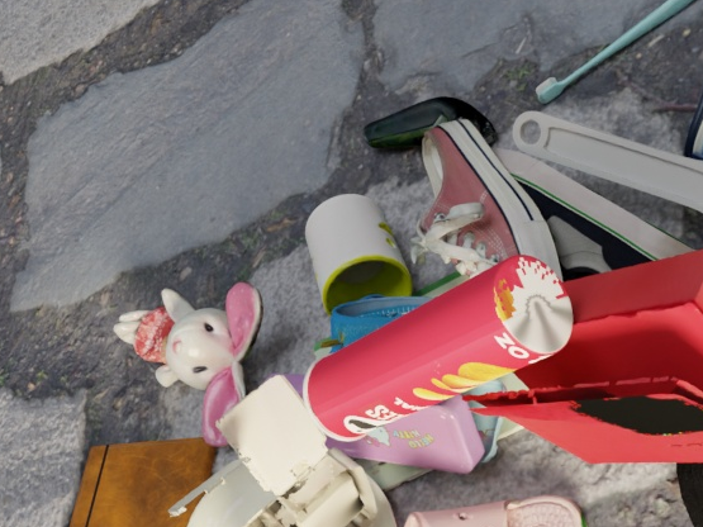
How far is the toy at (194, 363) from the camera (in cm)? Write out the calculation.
Endpoints: (226, 296), (226, 444)
Actual span ≈ 14.7 cm
Span in pixels = 444 − 296 = 148 px
Focal length ≈ 1160 px
Depth = focal length × actual span / span in pixels = 1160 × 14.7 / 148 = 115.2 cm
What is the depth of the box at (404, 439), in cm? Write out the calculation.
Endpoints: (331, 439), (487, 460)
Actual span ≈ 13.4 cm
Span in pixels = √((487 − 331)² + (460 − 439)²) = 157 px
Depth = focal length × actual span / span in pixels = 1160 × 13.4 / 157 = 99.0 cm
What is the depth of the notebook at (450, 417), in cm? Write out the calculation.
Endpoints: (330, 324), (569, 324)
Actual span ≈ 21.2 cm
Span in pixels = 569 − 330 = 239 px
Depth = focal length × actual span / span in pixels = 1160 × 21.2 / 239 = 102.9 cm
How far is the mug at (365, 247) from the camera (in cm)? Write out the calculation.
Endpoints: (342, 194), (368, 296)
Actual span ≈ 9.8 cm
Span in pixels = √((368 − 342)² + (296 − 194)²) = 105 px
Depth = focal length × actual span / span in pixels = 1160 × 9.8 / 105 = 108.3 cm
